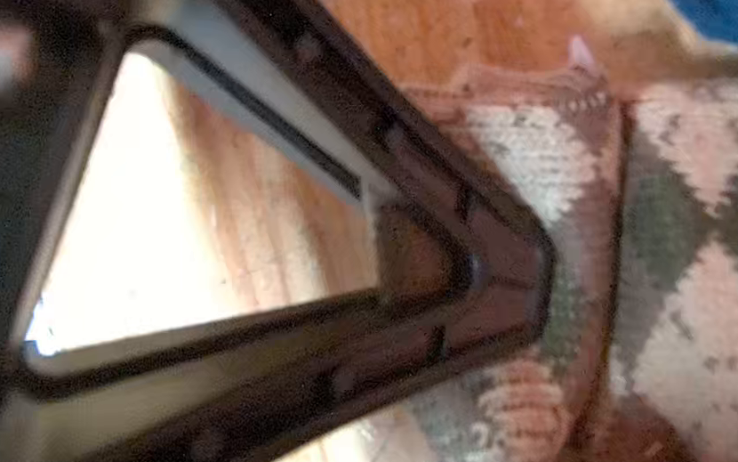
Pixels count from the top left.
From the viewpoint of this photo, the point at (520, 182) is 84 millimeters away.
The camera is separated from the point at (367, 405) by 70 millimeters.
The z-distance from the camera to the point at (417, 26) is 103 millimeters.
